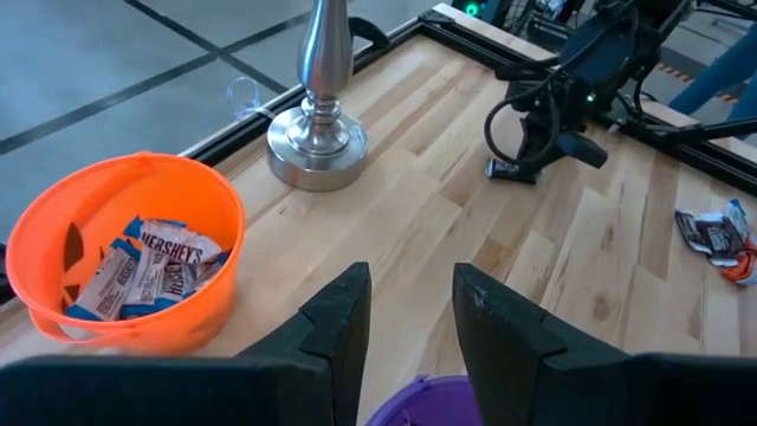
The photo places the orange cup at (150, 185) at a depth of thirty-three centimetres.
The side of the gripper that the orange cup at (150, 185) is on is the left.
